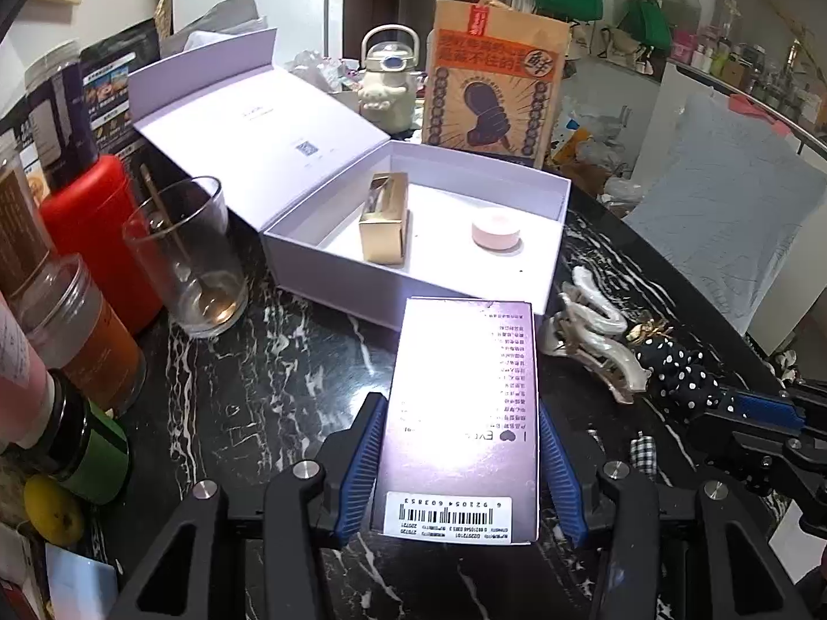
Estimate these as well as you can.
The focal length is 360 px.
Question: How wide is the pink round puck near (495, 230), for grasping purposes (centimeters)? Number only.
Answer: 4.6

Question: What depth does the camera see the lilac gift box near (460, 446) at (centimeters)? Number only.
Answer: 10.3

